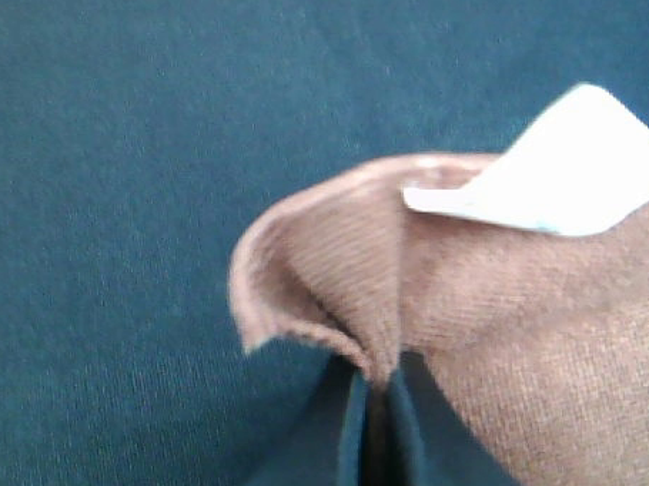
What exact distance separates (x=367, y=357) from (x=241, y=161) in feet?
0.649

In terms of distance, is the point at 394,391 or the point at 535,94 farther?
the point at 535,94

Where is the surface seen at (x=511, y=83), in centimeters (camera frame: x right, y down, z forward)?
(8.8, -7.6, 32.6)

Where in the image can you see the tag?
(559, 170)

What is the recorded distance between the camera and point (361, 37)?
0.344 m

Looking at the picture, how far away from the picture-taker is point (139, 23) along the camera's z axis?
1.143 feet

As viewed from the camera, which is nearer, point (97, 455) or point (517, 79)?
point (97, 455)

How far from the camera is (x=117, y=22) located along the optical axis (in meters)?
0.349

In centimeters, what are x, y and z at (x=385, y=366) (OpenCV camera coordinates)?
(1.0, 1.9, 11.0)

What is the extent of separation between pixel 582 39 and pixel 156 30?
0.690 feet

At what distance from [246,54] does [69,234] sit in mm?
119

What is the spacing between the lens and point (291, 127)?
0.312m

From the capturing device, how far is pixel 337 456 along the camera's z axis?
0.278 ft

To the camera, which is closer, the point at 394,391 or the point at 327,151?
the point at 394,391

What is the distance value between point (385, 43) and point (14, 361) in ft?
0.698

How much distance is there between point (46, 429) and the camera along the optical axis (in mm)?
245

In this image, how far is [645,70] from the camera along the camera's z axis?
1.083 ft

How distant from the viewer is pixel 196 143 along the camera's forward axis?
30.8 cm
